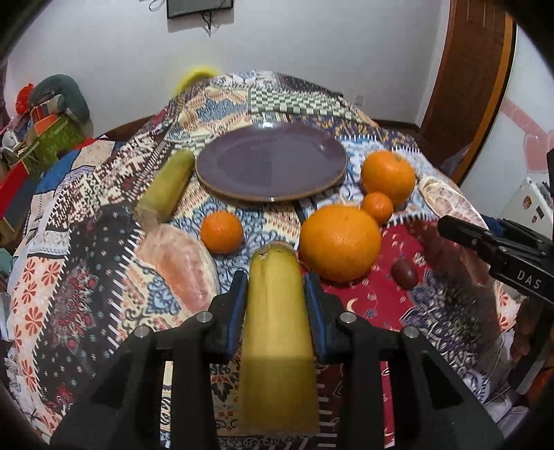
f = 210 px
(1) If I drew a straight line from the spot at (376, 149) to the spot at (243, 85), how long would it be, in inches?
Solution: 15.6 inches
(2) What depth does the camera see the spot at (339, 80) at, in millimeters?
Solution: The depth is 1335 millimeters.
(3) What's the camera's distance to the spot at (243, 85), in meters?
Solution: Estimated at 0.487 meters.
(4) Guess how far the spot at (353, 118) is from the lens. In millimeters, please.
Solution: It's roughly 418 millimeters from the lens.
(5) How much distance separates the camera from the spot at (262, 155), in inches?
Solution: 10.8 inches or so.
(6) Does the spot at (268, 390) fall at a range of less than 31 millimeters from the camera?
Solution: Nope
